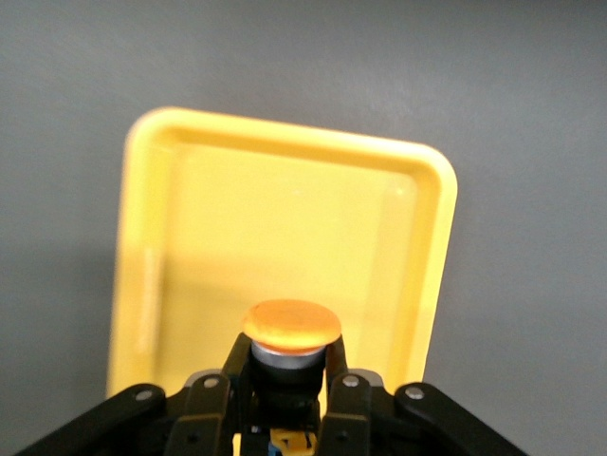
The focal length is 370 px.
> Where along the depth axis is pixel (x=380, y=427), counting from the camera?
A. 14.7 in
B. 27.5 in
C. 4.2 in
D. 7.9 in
C. 4.2 in
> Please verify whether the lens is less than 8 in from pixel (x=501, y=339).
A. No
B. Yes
A. No
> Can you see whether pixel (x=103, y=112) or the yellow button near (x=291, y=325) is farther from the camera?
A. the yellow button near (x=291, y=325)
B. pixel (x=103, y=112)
B. pixel (x=103, y=112)
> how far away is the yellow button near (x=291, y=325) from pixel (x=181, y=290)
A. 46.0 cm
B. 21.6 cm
B. 21.6 cm
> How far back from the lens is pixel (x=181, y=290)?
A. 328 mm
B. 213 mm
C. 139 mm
A. 328 mm
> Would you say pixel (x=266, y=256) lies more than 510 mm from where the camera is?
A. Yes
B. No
B. No
